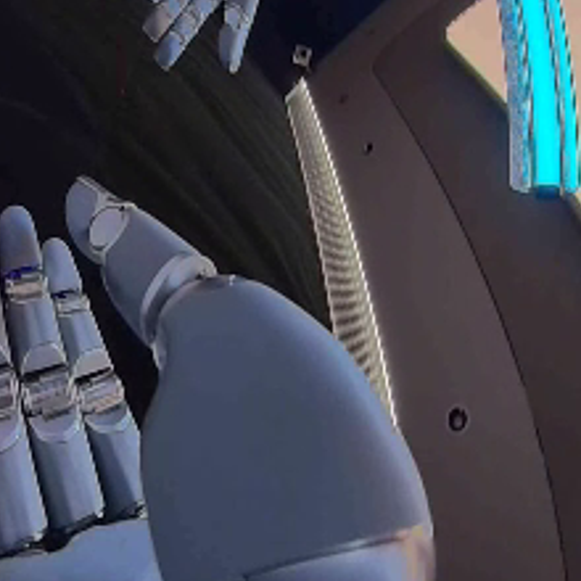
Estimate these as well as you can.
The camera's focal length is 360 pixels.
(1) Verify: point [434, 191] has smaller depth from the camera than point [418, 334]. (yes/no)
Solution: no
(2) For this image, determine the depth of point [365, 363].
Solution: 154 centimetres
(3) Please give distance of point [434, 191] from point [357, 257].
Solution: 49 centimetres
